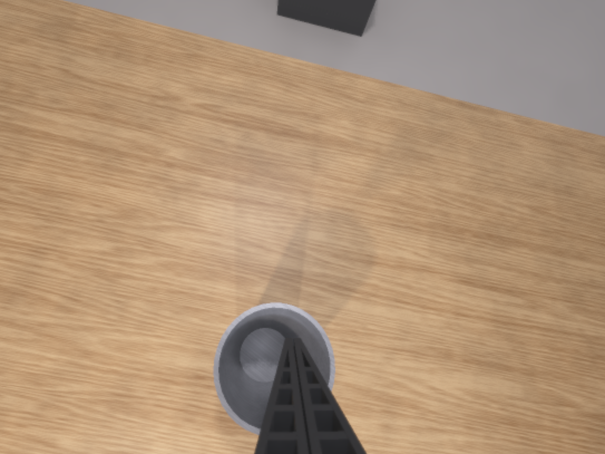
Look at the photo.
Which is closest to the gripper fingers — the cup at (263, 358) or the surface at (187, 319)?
cup at (263, 358)
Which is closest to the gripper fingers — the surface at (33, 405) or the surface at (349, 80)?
surface at (33, 405)
